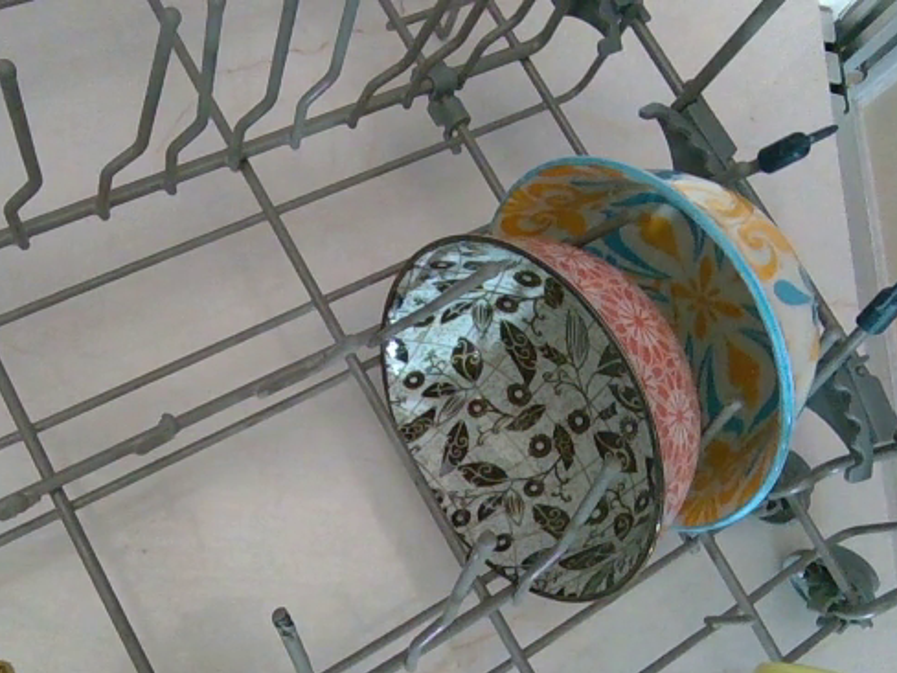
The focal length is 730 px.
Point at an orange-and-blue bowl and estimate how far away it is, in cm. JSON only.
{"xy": [717, 295], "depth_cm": 23.0}
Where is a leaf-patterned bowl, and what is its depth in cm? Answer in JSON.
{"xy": [524, 414], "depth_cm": 27.0}
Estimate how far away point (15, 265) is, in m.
0.277
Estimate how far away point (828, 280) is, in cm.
35.9
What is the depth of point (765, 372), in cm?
22.4
